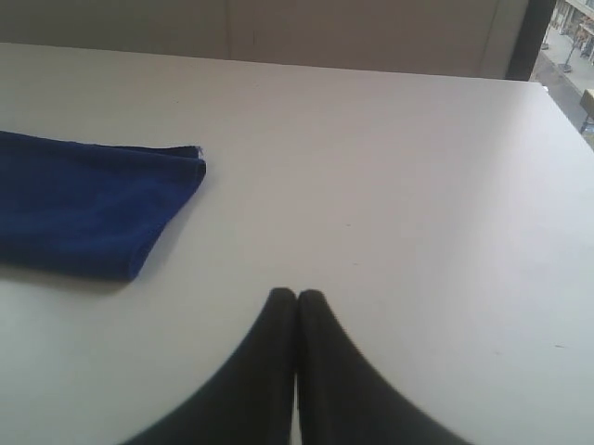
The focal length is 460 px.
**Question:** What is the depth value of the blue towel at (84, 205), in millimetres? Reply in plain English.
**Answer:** Seen from the camera, the blue towel at (84, 205) lies at a depth of 394 millimetres.

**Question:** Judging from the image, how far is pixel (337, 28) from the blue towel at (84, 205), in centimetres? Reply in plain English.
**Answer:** The real-world distance between pixel (337, 28) and the blue towel at (84, 205) is approximately 74.5 centimetres.

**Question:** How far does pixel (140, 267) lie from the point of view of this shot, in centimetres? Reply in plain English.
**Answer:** The camera sees pixel (140, 267) at a depth of 34.8 centimetres.

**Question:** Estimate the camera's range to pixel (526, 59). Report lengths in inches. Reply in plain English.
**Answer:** The distance from the camera to pixel (526, 59) is 41.7 inches.

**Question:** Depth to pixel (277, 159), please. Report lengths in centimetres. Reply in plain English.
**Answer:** The camera is separated from pixel (277, 159) by 49.0 centimetres.

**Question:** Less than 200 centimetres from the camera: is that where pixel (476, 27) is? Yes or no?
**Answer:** Yes

